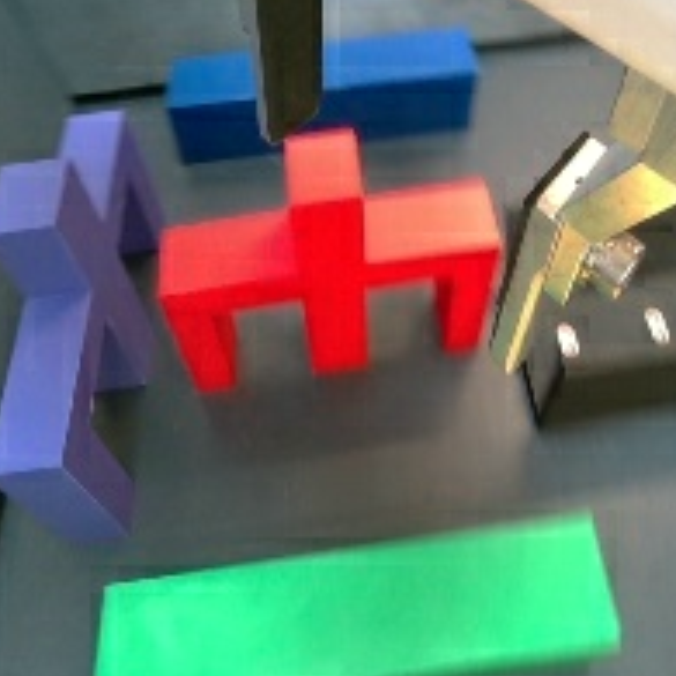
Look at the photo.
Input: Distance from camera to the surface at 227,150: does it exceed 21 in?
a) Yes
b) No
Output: b
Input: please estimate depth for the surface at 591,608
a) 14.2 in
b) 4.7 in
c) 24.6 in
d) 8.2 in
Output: d
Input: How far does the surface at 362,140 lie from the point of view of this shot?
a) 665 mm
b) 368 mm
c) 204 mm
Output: b
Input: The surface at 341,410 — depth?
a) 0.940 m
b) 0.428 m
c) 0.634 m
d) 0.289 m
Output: d
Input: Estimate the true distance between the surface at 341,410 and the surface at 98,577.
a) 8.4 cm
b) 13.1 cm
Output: b
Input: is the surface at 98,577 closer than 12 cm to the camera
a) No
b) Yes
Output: a
